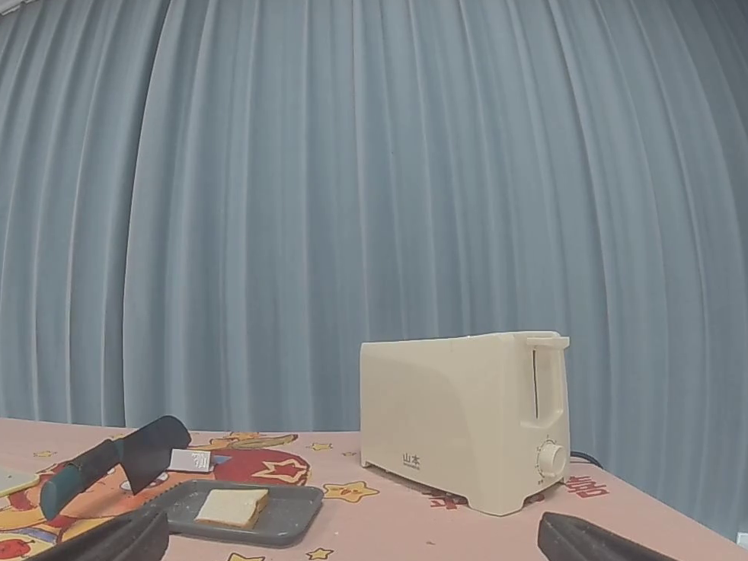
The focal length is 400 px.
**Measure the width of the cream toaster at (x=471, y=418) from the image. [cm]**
14.9 cm.

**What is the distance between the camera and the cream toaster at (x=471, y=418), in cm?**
34.3 cm.

